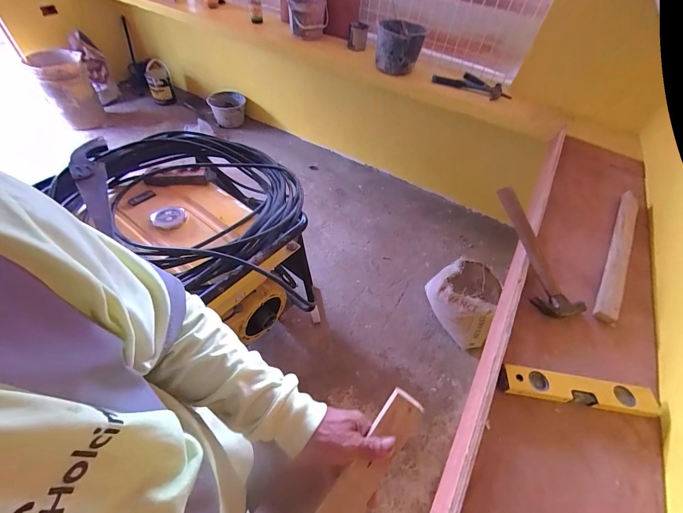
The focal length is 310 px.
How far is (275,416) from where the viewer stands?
35.8cm

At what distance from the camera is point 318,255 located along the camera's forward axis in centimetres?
171.8

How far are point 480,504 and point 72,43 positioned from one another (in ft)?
8.772

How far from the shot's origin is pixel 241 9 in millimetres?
1615

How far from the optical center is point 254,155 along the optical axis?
115.4 cm

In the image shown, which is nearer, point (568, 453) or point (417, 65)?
point (568, 453)

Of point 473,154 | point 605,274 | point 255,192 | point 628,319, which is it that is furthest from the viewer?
point 473,154

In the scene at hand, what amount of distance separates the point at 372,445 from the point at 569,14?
5.283ft

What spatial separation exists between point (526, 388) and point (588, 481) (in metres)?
0.157

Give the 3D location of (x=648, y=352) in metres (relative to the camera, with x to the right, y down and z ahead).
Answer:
(0.663, 0.206, 0.678)

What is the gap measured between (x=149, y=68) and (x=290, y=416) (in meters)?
2.548

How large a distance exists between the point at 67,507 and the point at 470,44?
1.859 m

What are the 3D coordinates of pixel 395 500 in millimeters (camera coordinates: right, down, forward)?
(184, 837, 1077)

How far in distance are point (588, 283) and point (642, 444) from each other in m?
0.357

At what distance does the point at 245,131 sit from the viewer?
88.60 inches

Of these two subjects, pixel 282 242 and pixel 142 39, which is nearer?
pixel 282 242

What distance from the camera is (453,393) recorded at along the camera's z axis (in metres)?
1.316

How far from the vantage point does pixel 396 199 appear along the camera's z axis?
6.850 ft

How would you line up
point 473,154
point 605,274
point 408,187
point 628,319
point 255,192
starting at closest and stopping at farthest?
1. point 628,319
2. point 605,274
3. point 255,192
4. point 473,154
5. point 408,187

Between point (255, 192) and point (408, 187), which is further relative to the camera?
point (408, 187)

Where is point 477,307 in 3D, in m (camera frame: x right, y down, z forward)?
(0.562, 0.210, 1.296)

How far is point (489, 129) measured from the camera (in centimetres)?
163.1

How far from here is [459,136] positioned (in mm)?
1800
